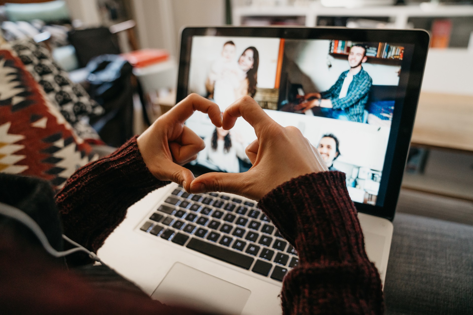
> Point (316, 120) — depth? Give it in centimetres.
Looks like 42.4 cm.
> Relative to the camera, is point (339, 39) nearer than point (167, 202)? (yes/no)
yes
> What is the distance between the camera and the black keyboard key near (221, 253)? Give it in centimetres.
Its depth is about 40.6 cm.
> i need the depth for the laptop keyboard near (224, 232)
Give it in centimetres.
I'd say 43.4 cm.
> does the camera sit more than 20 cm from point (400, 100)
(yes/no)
yes
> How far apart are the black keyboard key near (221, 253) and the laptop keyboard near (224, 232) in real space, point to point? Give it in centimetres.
It comes to 3.4 cm.
